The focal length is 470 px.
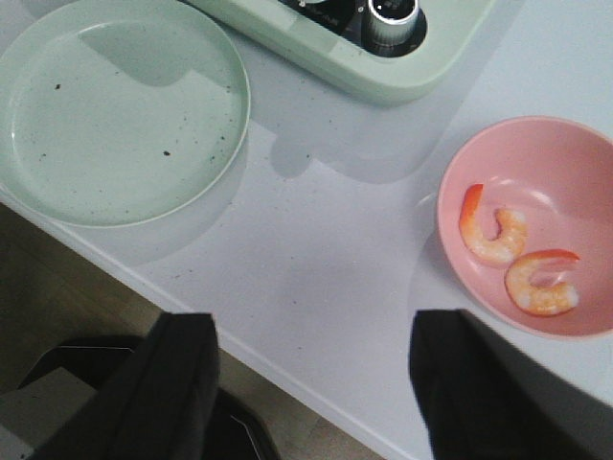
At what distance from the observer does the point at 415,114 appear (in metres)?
0.361

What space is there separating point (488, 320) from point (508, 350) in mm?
247

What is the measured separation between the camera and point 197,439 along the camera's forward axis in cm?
9.2

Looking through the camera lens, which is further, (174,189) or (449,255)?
(174,189)

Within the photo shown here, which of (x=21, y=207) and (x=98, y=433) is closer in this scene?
(x=98, y=433)

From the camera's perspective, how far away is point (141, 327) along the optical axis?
1090mm

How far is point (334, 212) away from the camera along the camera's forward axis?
0.334 metres

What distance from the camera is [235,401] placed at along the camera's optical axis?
1005 mm

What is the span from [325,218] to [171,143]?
12.4cm

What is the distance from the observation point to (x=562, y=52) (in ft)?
1.262

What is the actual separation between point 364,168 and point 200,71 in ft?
0.476

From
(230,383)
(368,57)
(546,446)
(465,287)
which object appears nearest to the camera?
(546,446)

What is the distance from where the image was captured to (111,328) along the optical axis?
1087mm

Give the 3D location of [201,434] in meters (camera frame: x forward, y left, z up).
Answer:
(0.096, 0.022, -0.044)

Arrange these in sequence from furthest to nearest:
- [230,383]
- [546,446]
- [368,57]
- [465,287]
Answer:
[230,383], [368,57], [465,287], [546,446]

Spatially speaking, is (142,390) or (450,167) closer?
(142,390)

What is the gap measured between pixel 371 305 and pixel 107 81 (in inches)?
10.00

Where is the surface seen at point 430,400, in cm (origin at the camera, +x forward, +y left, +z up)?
(9.2, -2.3, -3.5)

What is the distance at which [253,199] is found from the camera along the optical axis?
1.097 feet

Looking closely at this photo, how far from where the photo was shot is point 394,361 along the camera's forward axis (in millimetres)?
305

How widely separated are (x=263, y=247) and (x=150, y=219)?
76 mm

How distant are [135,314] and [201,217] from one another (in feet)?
2.842

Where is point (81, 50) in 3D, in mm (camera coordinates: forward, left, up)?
(361, 174, 129)
